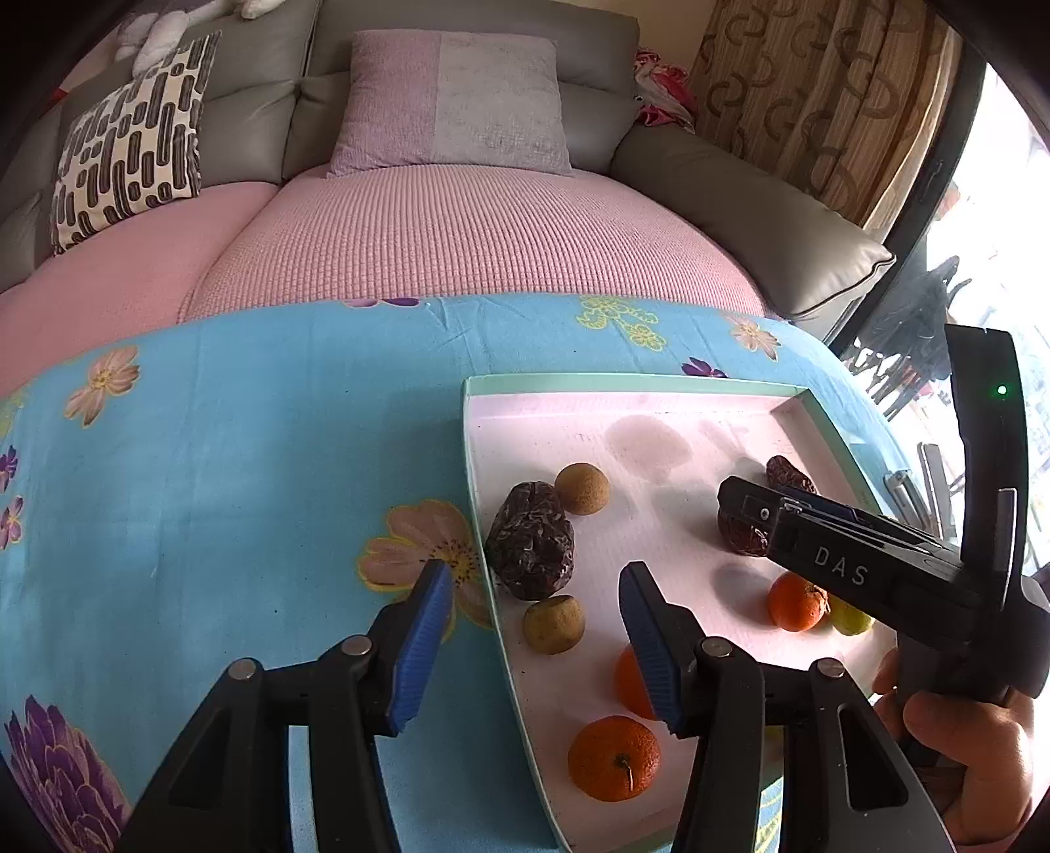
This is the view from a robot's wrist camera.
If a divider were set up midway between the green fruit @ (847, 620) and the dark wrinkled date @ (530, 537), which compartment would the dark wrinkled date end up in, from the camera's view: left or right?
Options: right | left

left

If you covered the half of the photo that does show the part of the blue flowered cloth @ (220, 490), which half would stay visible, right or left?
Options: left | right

right

